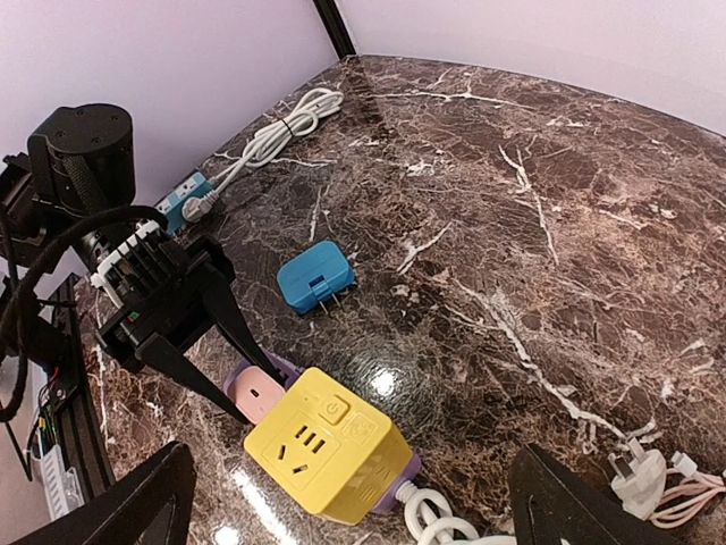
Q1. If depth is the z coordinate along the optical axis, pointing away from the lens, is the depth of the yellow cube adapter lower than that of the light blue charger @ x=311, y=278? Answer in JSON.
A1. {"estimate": "yes"}

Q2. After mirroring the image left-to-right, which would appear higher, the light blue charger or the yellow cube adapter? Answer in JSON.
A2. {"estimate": "the light blue charger"}

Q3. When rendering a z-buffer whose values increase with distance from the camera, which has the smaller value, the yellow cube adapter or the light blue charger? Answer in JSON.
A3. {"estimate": "the yellow cube adapter"}

